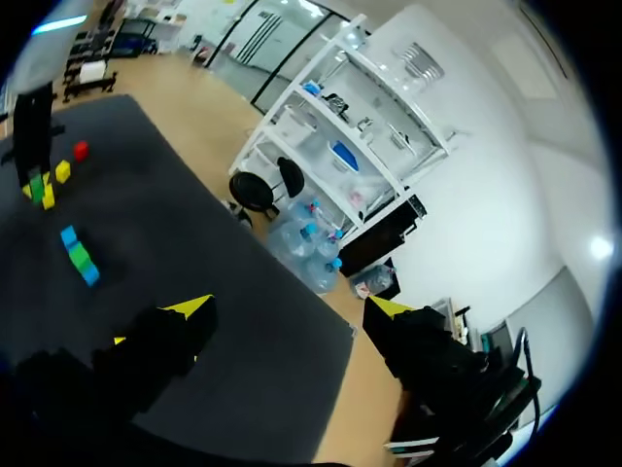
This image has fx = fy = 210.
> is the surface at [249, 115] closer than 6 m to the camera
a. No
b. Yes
b
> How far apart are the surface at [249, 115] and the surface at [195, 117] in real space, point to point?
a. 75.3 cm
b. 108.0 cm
b
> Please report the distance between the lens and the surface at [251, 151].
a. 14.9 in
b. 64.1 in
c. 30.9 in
b
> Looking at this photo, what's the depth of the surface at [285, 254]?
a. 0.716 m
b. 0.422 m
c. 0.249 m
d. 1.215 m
d
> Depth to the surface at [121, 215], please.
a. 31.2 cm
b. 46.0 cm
a
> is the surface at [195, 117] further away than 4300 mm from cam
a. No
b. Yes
a
